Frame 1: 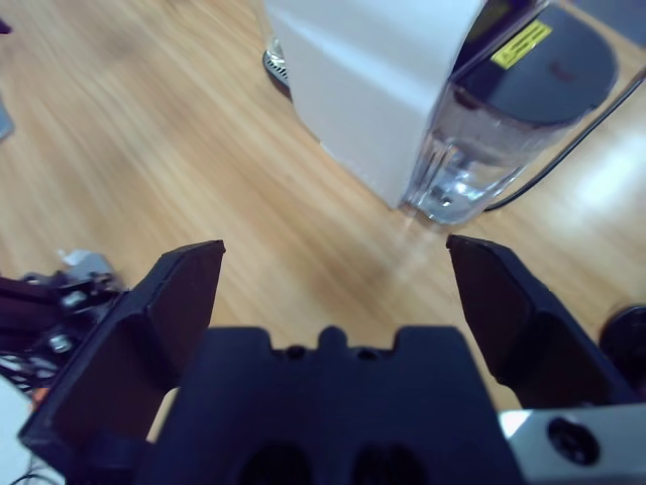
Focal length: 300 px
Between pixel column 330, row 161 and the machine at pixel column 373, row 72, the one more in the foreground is the machine at pixel column 373, row 72.
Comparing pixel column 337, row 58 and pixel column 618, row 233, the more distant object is pixel column 618, row 233.
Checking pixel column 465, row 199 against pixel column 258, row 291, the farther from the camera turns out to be pixel column 258, row 291.
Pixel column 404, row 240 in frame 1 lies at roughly 32.1 cm from the camera.
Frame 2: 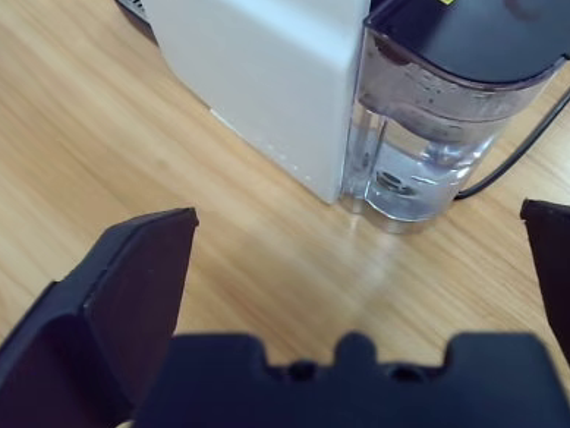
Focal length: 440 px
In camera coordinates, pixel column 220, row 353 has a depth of 5.8 cm.
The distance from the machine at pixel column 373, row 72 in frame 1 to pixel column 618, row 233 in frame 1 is 31.1 cm.
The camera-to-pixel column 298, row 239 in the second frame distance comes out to 31.1 cm.
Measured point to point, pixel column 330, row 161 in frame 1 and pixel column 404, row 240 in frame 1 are 12.9 cm apart.
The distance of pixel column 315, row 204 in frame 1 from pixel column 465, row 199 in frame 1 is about 15.6 cm.
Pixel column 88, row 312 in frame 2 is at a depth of 7.8 cm.
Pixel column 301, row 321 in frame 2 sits 28.7 cm from the camera.
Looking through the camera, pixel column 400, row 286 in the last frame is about 29.3 cm away.
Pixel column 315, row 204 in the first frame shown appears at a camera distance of 33.7 cm.
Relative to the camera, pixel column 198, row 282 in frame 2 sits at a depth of 30.2 cm.
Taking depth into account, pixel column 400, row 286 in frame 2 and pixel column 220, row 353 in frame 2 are 25.4 cm apart.
